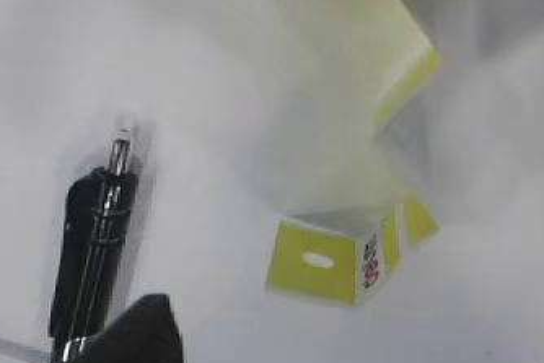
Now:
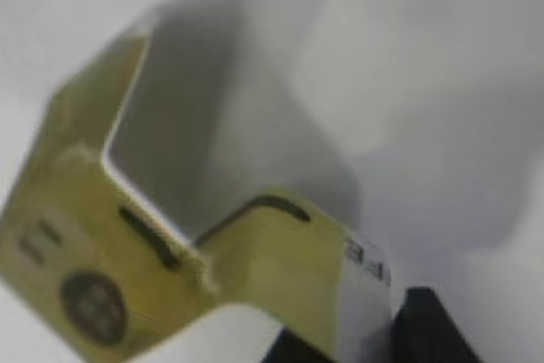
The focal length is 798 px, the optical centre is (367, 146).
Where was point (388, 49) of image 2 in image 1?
out of view
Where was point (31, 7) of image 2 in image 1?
out of view
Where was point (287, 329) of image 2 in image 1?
on the gripper
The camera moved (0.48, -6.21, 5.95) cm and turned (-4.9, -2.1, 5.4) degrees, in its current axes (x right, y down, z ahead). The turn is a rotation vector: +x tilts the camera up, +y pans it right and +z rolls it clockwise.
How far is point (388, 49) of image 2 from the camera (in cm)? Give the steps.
Same point in image 1: out of view, so can't triangulate
Depth ~ 12.0 cm
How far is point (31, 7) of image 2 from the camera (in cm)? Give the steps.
Same point in image 1: out of view, so can't triangulate
Depth ~ 12.1 cm
